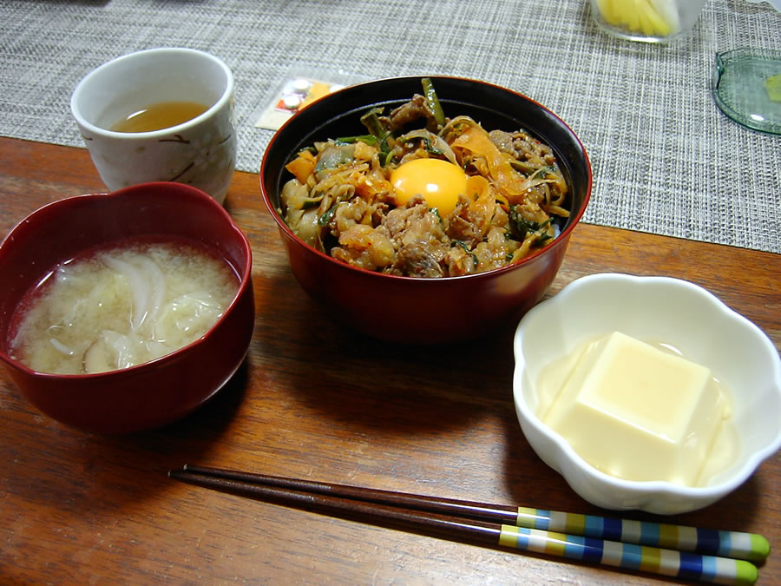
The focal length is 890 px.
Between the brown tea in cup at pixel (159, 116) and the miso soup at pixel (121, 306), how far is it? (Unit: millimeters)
125 millimetres
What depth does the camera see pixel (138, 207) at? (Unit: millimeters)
407 millimetres
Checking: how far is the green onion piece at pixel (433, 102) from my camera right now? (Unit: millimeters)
441 millimetres
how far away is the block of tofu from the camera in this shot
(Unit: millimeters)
351 millimetres
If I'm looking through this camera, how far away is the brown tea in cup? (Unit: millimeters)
467 millimetres
